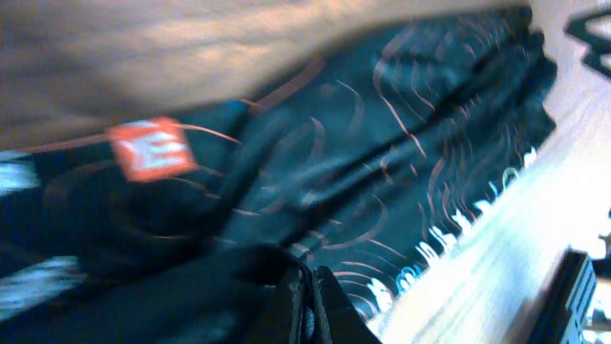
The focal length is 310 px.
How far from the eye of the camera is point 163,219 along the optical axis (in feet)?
0.434

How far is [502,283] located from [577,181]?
272 mm

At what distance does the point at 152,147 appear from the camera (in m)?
0.133

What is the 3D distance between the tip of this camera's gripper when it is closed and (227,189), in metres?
0.071

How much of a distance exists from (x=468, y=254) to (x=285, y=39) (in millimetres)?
253

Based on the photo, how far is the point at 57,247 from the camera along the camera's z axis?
11.1 cm

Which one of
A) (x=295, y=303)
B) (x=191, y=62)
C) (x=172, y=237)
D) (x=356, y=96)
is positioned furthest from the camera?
(x=356, y=96)

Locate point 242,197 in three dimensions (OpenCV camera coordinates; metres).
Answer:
(-0.032, 0.012, 0.156)

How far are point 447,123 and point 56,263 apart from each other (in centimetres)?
26.2

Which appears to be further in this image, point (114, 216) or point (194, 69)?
point (194, 69)

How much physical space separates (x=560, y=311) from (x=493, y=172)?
20.9 centimetres

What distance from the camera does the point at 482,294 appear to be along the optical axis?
307mm

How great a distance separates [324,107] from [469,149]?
0.165 m

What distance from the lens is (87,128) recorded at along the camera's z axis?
13.1 centimetres

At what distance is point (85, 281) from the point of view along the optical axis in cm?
11.5

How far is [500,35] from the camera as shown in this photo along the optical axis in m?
0.335

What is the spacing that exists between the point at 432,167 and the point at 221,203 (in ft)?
0.573

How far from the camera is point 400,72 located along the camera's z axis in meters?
0.228

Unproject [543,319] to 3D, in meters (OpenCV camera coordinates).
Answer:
(0.279, 0.174, 0.363)

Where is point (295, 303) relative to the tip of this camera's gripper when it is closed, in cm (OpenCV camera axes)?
(-0.2, -0.4, -2.5)

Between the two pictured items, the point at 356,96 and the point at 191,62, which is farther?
the point at 356,96

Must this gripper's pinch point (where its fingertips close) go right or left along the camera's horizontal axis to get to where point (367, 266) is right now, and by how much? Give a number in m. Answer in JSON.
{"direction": "right", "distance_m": 0.040}

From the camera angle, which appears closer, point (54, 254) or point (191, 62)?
point (54, 254)

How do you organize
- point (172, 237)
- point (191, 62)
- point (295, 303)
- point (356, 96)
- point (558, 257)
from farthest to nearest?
point (558, 257) > point (356, 96) > point (191, 62) > point (172, 237) > point (295, 303)

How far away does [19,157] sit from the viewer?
0.354 feet

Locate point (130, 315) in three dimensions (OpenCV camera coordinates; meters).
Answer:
(-0.069, 0.056, 0.119)

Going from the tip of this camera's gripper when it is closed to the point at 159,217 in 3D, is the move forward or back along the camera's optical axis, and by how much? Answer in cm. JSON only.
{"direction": "forward", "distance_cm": 3.6}
